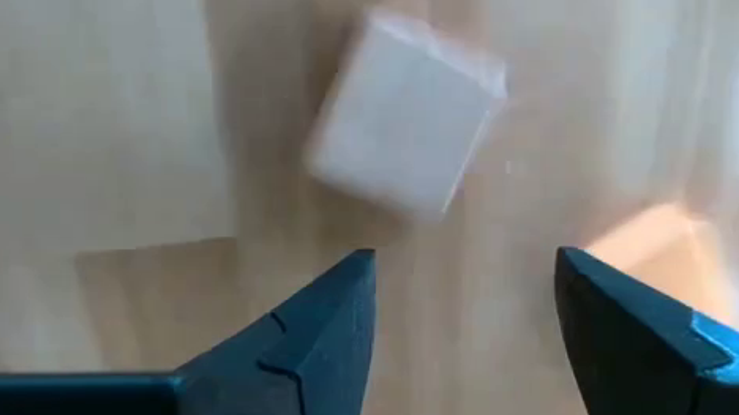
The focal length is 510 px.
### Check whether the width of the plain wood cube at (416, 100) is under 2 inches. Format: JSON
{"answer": true}

